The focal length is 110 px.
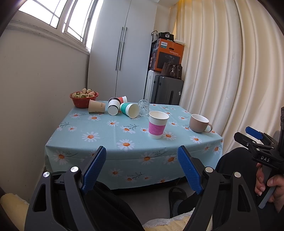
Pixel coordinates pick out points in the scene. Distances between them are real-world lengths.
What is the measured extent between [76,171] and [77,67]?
1463mm

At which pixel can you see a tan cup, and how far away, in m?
(96, 106), 0.514 m

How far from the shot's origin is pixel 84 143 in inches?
12.38

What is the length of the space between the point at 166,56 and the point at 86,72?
4.266ft

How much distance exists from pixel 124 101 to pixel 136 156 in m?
0.37

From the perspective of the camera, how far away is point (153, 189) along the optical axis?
0.60 metres

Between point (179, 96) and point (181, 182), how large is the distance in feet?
3.99

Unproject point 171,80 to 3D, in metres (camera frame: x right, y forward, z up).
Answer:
(0.397, 1.401, 0.532)

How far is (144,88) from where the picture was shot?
1891mm

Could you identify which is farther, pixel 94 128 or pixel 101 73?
pixel 101 73

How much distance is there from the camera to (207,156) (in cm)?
47.6

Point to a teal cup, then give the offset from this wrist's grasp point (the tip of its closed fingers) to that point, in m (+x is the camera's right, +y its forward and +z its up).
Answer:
[129, 109], offset (-0.060, 0.390, 0.079)

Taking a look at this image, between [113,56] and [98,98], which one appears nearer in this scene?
[113,56]

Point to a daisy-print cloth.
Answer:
[106, 131]

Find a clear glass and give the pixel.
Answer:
[143, 107]

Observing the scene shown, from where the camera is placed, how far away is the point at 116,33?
52.95 inches

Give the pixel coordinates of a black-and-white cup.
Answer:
(113, 106)

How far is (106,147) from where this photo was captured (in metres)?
0.32

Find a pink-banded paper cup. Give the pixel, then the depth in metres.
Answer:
(157, 124), 0.375 metres

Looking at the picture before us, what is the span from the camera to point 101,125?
1.442 feet

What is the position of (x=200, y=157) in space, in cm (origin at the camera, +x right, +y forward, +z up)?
(28.4, 46.1, -19.1)

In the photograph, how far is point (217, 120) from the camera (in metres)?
0.93

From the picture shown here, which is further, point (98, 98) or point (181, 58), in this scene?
point (98, 98)
